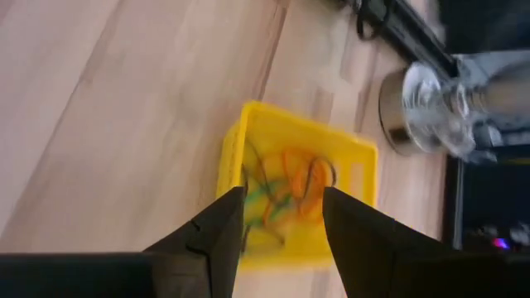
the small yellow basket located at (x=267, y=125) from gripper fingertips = 128 millimetres
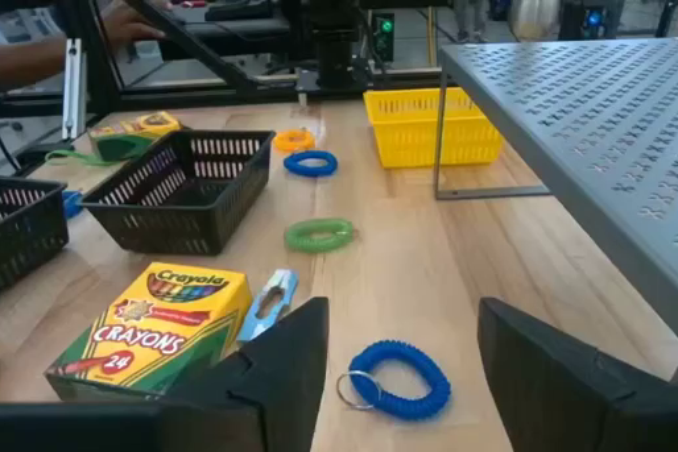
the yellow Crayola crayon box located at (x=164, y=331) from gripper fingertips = 186 millimetres
